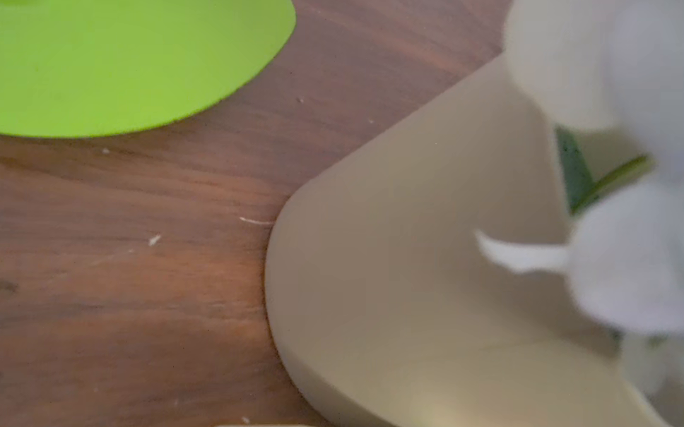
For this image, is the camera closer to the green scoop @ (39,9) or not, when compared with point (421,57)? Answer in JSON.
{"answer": true}
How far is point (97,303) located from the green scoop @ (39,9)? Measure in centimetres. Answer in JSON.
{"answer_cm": 6.3}
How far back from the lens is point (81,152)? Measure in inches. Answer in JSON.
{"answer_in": 4.2}
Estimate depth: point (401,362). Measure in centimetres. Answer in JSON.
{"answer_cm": 10.9}
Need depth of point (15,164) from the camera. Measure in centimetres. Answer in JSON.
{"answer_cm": 9.5}
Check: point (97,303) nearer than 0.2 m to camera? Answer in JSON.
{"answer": true}
